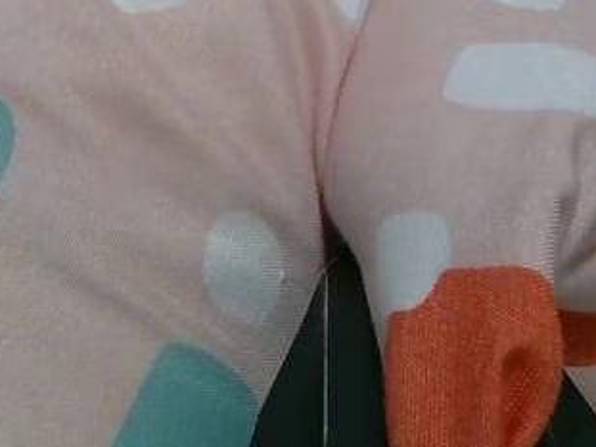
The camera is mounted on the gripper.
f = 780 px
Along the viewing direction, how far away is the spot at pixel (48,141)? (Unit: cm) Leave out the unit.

9.3

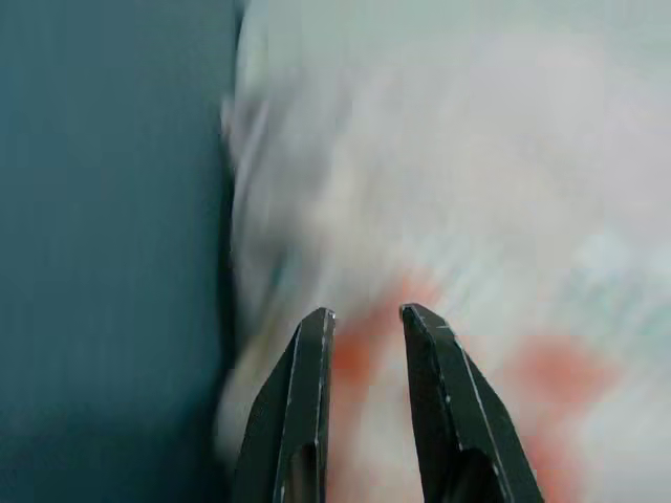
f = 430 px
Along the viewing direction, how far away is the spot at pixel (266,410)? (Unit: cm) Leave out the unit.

7.5

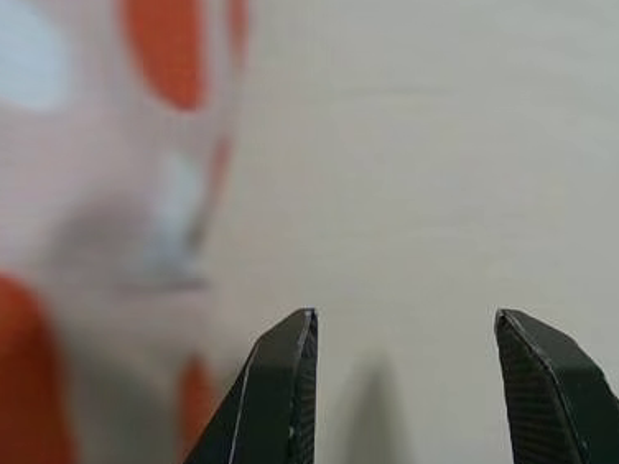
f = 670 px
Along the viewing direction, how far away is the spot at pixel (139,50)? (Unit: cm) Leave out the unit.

13.4

